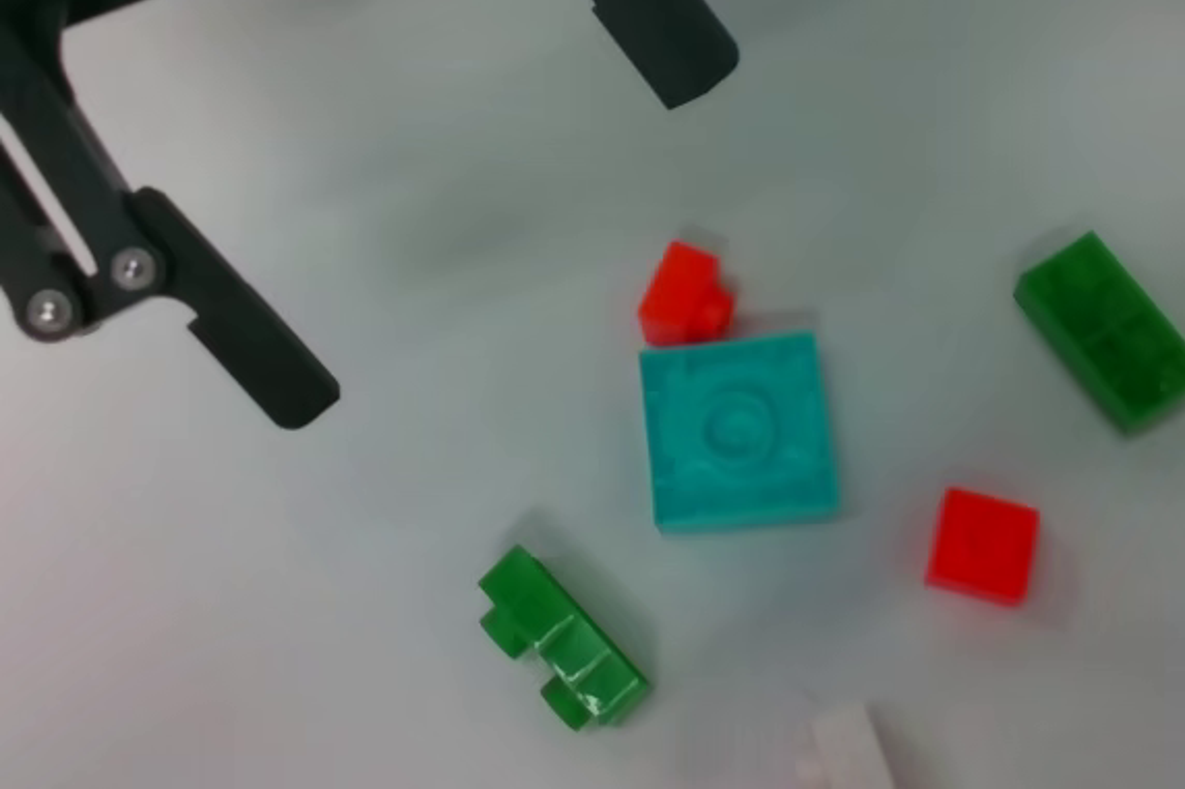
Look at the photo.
### What width must the gripper clear to close on the teal block?
approx. 3.2 centimeters

